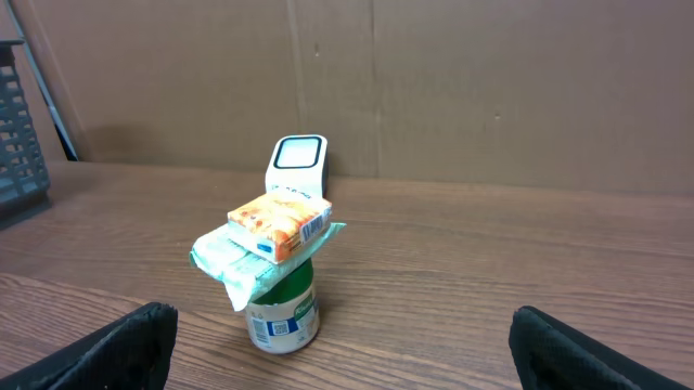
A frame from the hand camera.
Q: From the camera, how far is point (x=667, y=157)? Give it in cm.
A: Approximately 49.3 cm
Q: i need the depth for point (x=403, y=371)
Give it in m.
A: Approximately 0.288 m
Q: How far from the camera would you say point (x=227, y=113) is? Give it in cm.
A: Approximately 71.2 cm
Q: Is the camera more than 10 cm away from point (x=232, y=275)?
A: Yes
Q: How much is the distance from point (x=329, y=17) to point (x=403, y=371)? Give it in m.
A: Approximately 0.518 m
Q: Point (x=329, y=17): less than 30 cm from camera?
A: No
